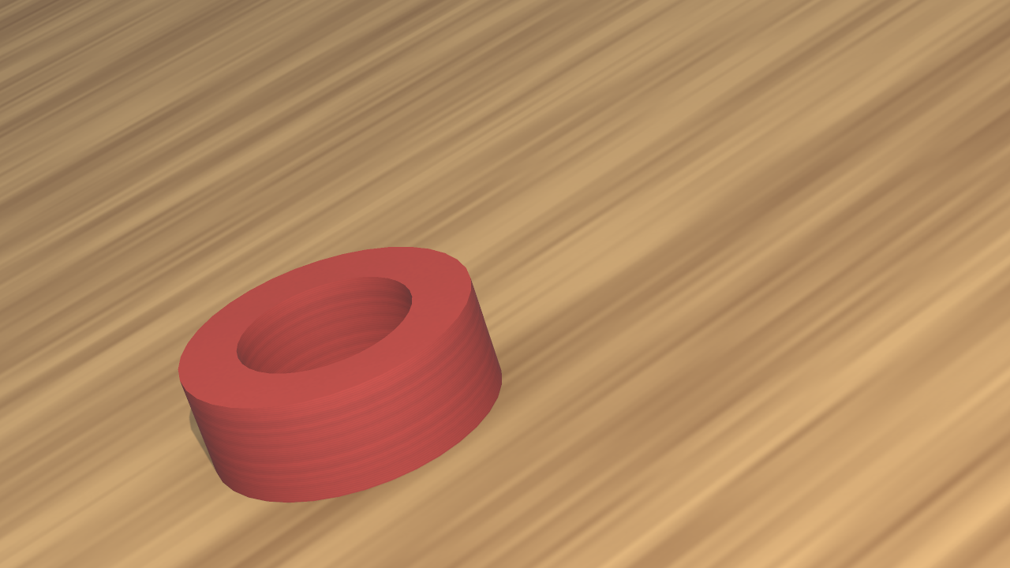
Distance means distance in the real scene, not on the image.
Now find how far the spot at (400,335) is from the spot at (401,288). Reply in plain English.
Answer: Around 21 mm, point to point.
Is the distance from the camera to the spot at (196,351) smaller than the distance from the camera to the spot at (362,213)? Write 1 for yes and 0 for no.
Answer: 1
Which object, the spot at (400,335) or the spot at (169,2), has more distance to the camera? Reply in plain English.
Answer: The spot at (169,2).
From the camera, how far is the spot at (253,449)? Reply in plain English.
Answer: 422 mm or so.
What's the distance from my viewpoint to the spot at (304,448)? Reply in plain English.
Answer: I'd say 418 mm.
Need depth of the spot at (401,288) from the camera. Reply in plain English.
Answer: Around 444 mm.
